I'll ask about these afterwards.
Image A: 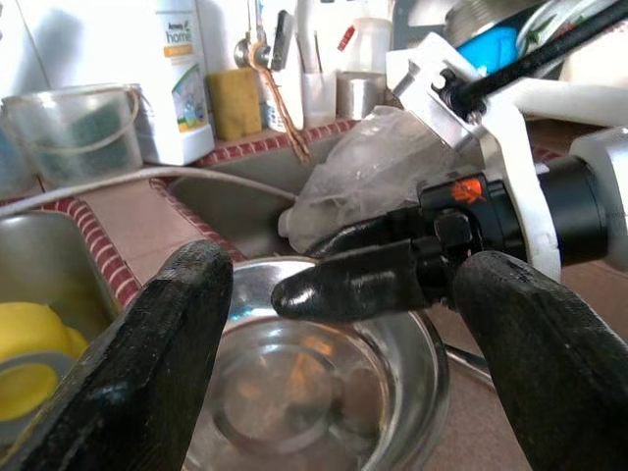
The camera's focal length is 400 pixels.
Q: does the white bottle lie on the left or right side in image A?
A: left
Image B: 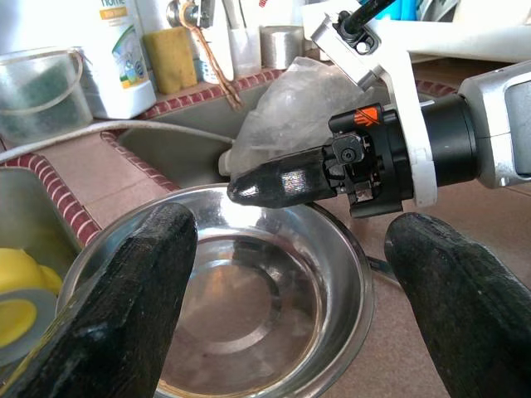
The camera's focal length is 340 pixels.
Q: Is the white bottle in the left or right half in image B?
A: left
